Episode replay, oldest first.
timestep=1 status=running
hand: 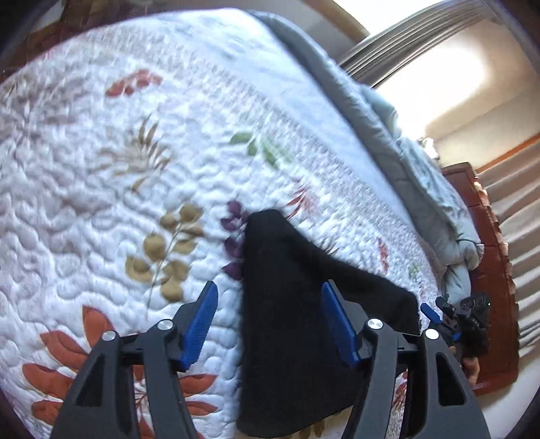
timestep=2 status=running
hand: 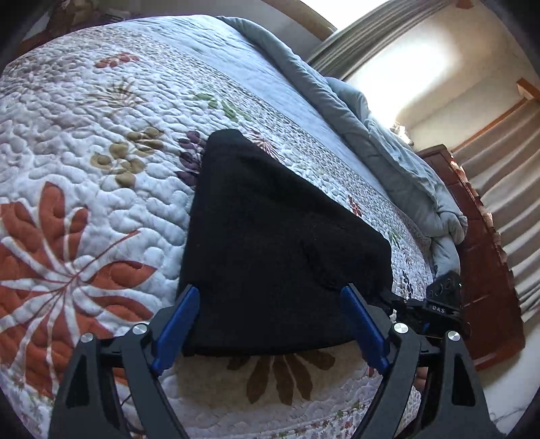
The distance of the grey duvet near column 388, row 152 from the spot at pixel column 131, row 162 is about 936 mm.
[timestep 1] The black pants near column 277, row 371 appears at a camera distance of 144 mm.
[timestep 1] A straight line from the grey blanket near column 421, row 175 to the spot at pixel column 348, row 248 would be 703 mm long.
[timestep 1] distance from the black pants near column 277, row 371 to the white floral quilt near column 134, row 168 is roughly 218 mm
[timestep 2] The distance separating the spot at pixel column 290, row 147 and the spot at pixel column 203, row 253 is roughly 343 mm.
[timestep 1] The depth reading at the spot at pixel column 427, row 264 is 699 mm.
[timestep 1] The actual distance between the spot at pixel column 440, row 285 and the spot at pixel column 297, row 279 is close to 1001 mm.
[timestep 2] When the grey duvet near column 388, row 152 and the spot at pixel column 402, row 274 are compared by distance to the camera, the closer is the spot at pixel column 402, row 274.
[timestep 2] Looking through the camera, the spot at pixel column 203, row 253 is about 136 mm away.
